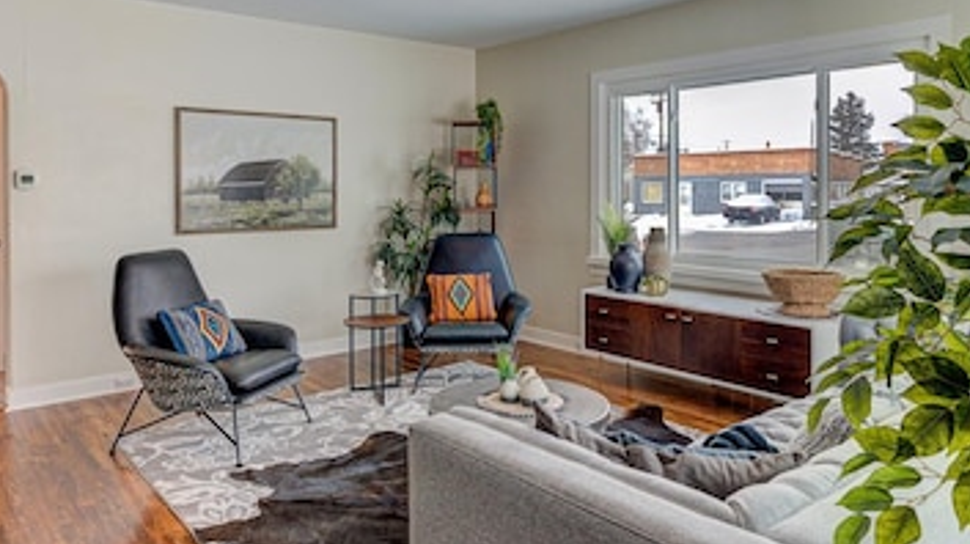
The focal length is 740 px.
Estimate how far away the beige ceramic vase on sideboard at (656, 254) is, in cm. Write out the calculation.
Edges: (656, 225), (656, 281)
Physical size ≈ 37.8 cm
Apparent size = 281 - 225 = 56 px
Distance from the camera = focal length × physical size / apparent size = 740 × 37.8 / 56 = 499.5 cm
